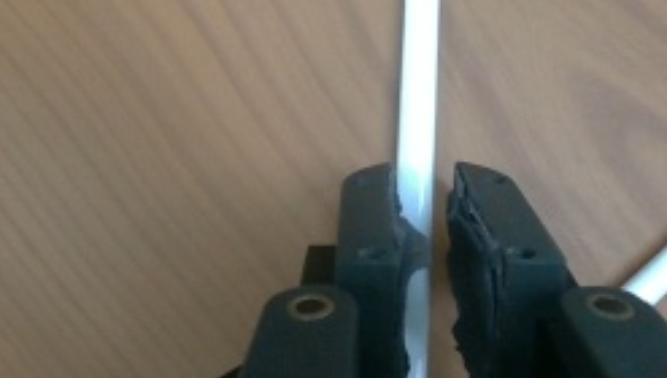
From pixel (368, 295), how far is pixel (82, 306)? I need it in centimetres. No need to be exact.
around 7 centimetres
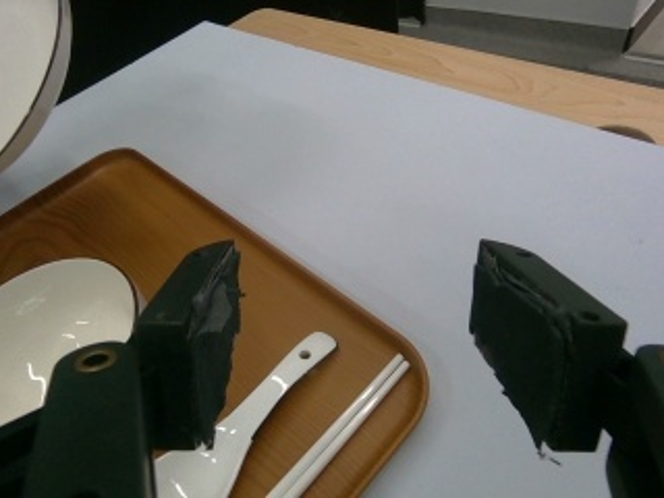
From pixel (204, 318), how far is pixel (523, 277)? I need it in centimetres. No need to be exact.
around 6 centimetres
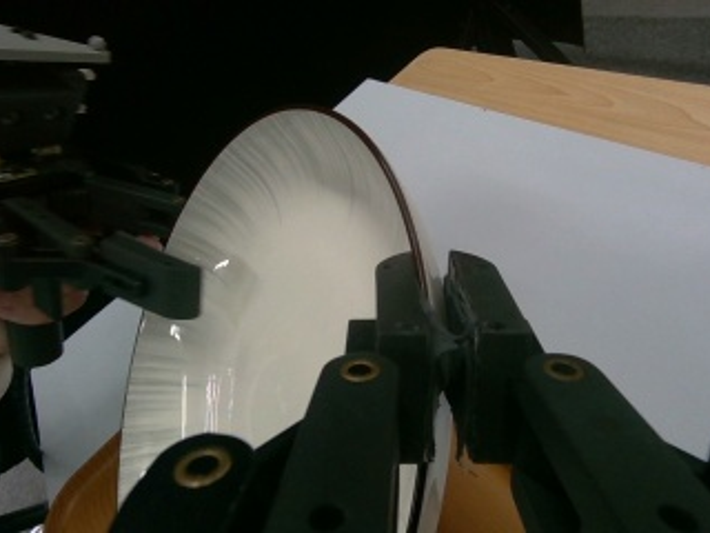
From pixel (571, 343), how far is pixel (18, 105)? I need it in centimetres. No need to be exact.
around 29 centimetres
